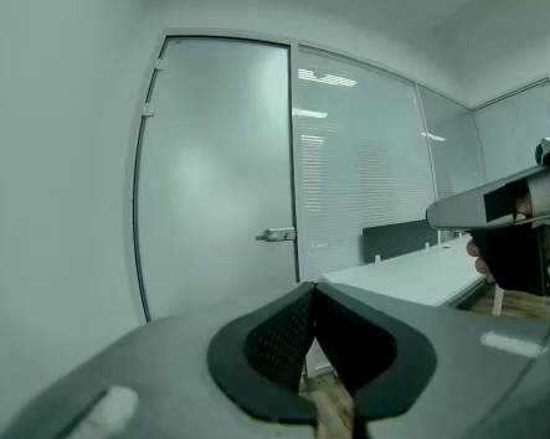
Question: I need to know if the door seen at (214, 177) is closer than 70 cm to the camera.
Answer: Nope

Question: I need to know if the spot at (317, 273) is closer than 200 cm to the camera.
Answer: Yep

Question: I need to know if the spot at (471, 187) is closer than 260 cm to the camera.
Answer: Yep

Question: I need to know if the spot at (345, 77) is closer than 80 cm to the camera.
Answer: Nope

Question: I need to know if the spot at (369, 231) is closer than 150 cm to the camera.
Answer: Yep

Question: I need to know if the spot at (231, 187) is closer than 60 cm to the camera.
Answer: Nope

